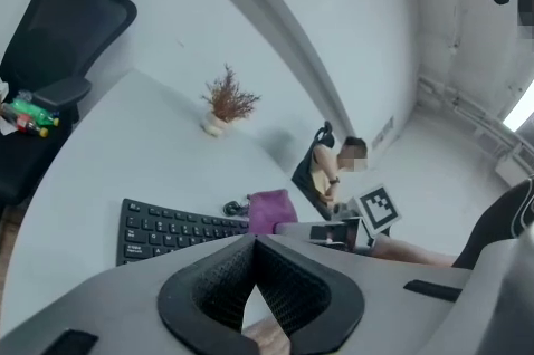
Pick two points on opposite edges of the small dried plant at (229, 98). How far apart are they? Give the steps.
Actual size ≈ 20.9 cm
Edges: (214, 82), (247, 116)
Size in the image = √((247 - 214)² + (116 - 82)²) = 47 px
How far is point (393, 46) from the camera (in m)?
1.221
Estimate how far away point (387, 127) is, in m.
2.203
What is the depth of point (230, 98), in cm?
66.9
